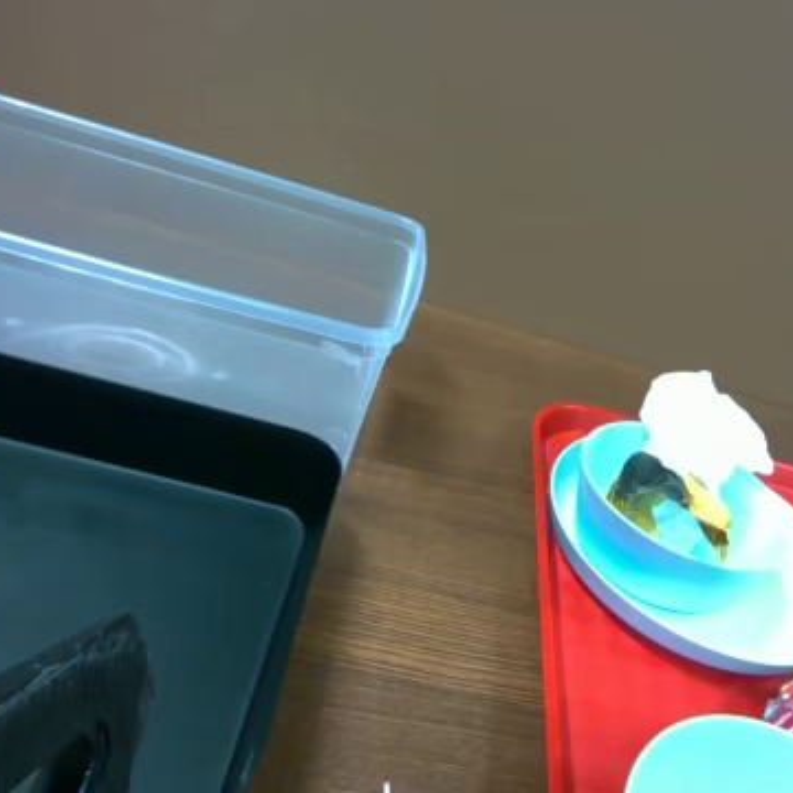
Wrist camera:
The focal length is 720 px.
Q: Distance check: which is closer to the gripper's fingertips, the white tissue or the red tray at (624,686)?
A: the red tray
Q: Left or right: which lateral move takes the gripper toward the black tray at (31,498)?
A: left
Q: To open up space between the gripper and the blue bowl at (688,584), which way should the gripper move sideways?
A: left
